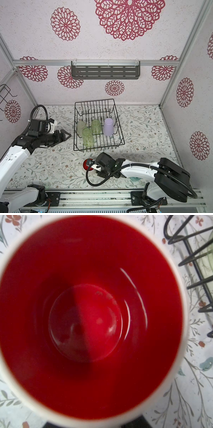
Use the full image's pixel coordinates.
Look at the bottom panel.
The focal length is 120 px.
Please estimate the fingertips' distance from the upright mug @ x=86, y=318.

5.3 centimetres

